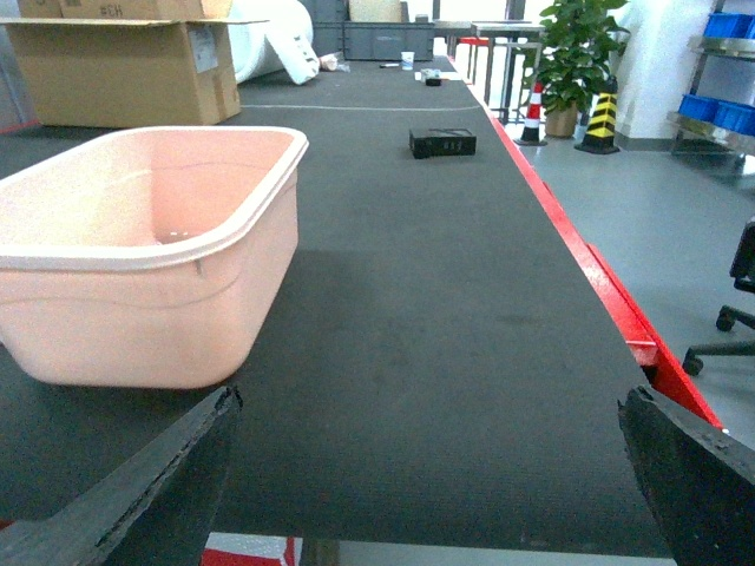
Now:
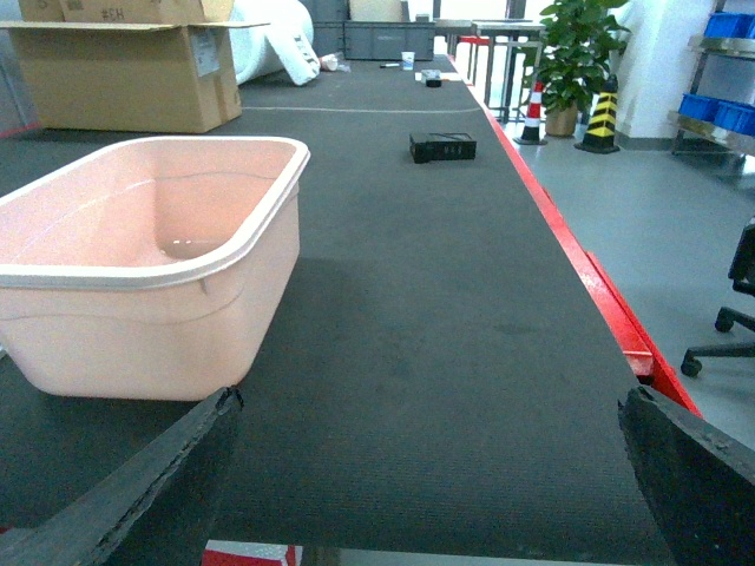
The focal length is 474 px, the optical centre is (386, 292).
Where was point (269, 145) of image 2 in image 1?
[267, 135]
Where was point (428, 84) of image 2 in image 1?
[428, 83]
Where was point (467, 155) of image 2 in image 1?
[467, 150]
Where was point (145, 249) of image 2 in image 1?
[142, 239]
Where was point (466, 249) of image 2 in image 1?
[466, 242]
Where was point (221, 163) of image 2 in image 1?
[219, 153]
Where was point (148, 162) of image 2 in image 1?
[146, 152]
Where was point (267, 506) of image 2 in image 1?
[264, 495]
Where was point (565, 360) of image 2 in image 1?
[567, 350]
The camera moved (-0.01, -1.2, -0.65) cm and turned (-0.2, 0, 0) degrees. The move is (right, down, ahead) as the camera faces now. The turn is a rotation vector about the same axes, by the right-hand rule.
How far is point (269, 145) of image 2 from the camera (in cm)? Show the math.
In image 1: (267, 135)
Lens distortion: small
Corrected for the turn = (267, 135) rotated by (0.2, 0, 0) degrees = (267, 133)
Shift in y = 133 - 145 = -12 px
Pixels from centre = 133 - 292 = -159 px
Depth = (focal length * move down - pixels from centre * move ahead) / shift = (474 * (-1.2) - (-159) * (-0.65)) / (-12) = (-568.8 - 103.35) / (-12) = -672.15 / (-12) = 56.0 cm
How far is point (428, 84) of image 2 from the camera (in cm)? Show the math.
In image 1: (428, 83)
Lens distortion: small
Corrected for the turn = (428, 83) rotated by (0.2, 0, 0) degrees = (428, 81)
Shift in y = 81 - 84 = -3 px, too small to triangulate
Estimated depth ≈ 199.0 cm
